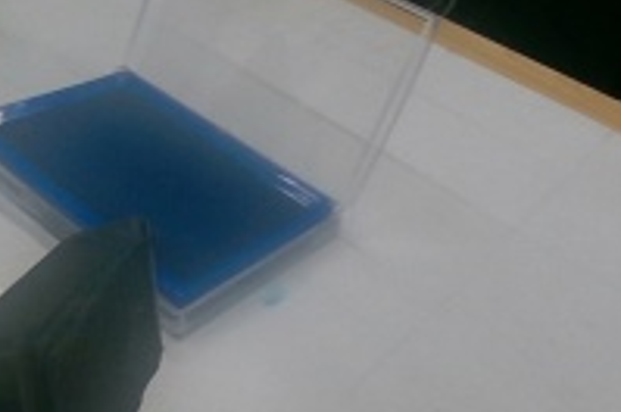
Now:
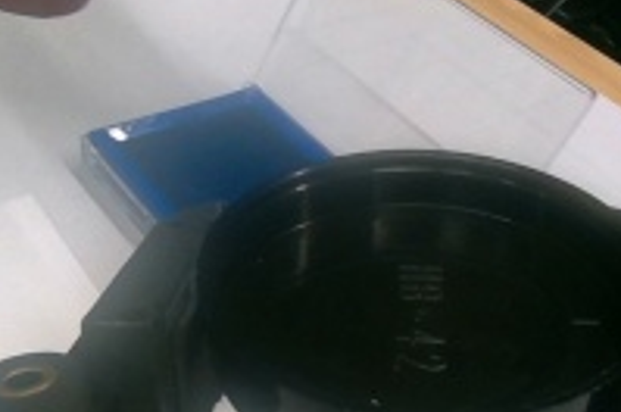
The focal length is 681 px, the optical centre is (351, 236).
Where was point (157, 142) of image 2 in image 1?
[31, 125]
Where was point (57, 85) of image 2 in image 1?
out of view
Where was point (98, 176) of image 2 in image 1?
out of view
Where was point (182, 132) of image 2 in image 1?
[56, 114]
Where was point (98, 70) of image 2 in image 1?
out of view
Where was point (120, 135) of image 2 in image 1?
out of view
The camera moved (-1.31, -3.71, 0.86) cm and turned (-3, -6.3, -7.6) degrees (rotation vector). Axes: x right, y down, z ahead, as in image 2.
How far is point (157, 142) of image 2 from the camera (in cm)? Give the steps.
Match in image 1: (31, 125)
Lens distortion: small
With the camera's turn undone = (31, 125) rotated by (3, 6.3, 7.6) degrees = (134, 58)
Shift in y = 58 - 142 = -84 px
Pixels from centre = 58 - 236 = -178 px
Depth = (focal length * move down - pixels from centre * move ahead) / shift = (681 * (-3.71) - (-178) * 0.86) / (-84) = (-2526.51 - (-153.08)) / (-84) = -2373.43 / (-84) = 28.3 cm
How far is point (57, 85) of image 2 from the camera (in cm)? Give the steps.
Match in image 1: out of view, so can't triangulate
Estimated depth: about 31.1 cm
